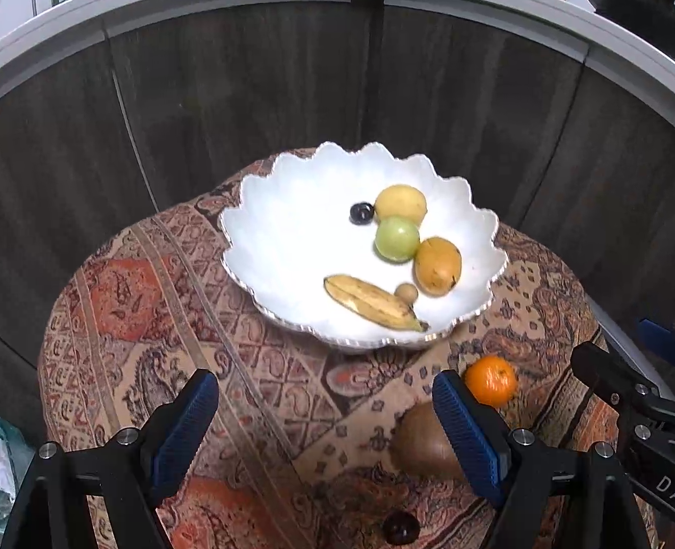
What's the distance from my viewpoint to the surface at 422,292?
Estimated at 0.313 metres.

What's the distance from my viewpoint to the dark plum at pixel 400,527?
Estimated at 0.162 metres.

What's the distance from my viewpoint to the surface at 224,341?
Estimated at 0.275 metres.

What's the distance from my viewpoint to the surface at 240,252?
Estimated at 0.279 metres.

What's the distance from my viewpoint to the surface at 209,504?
Estimated at 0.176 metres.

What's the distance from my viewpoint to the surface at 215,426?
Estimated at 0.222 metres.

